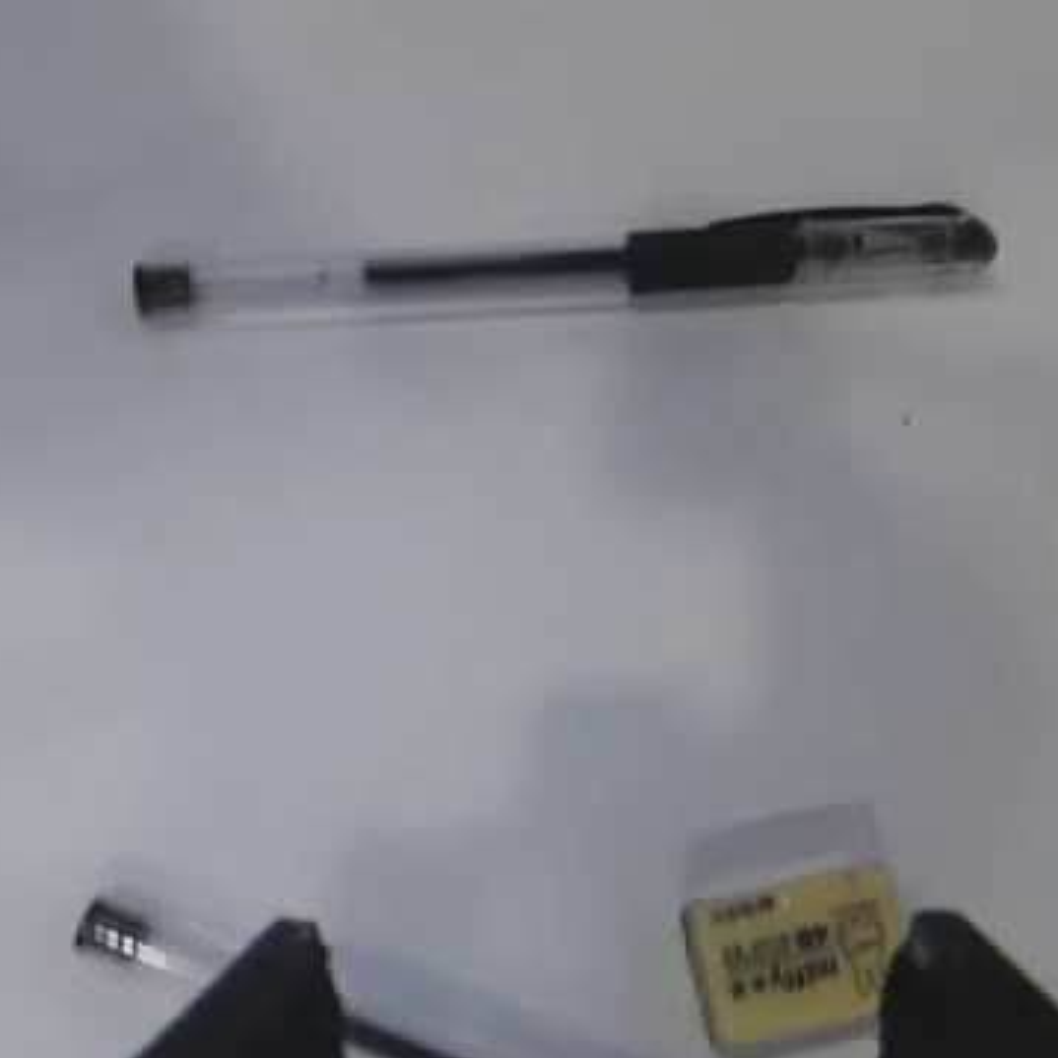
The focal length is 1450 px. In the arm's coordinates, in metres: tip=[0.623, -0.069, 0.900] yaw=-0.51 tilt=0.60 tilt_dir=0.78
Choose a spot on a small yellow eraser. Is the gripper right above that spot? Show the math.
Small yellow eraser: pixel (787, 958)
Going straight down, the gripper lands at: (464, 915)
Error right in the picture ~ 0.049 m
Error up in the picture ~ -0.007 m
Picture right, in the arm's axes = (cos(yaw), sin(yaw)) = (cos(-0.51), sin(-0.51)) = (0.873, -0.488)
Picture up, in the arm's axes = (-sin(yaw), cos(yaw)) = (0.488, 0.873)
Move = error right * picture right + error up * picture up = 0.049 * (0.873, -0.488) + (-0.007) * (0.488, 0.873) = (0.039, -0.030) m
New position = tip + move = (0.623, -0.069) + (0.039, -0.030) = (0.662, -0.099) m
Distance to move = sqrt(0.039**2 + (-0.030)**2) = 0.049 m
Lined up (within 0.02 m)? 0.049 >= 0.02, so no
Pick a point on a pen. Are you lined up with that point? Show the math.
Pen: pixel (808, 249)
Going straight down, the gripper lands at: (464, 915)
Error right in the picture ~ 0.062 m
Error up in the picture ~ 0.116 m
Picture right, in the arm's axes = (cos(yaw), sin(yaw)) = (cos(-0.51), sin(-0.51)) = (0.873, -0.488)
Picture up, in the arm's axes = (-sin(yaw), cos(yaw)) = (0.488, 0.873)
Move = error right * picture right + error up * picture up = 0.062 * (0.873, -0.488) + 0.116 * (0.488, 0.873) = (0.111, 0.071) m
New position = tip + move = (0.623, -0.069) + (0.111, 0.071) = (0.734, 0.002) m
Distance to move = sqrt(0.111**2 + 0.071**2) = 0.132 m
Lined up (within 0.02 m)? 0.132 >= 0.02, so no
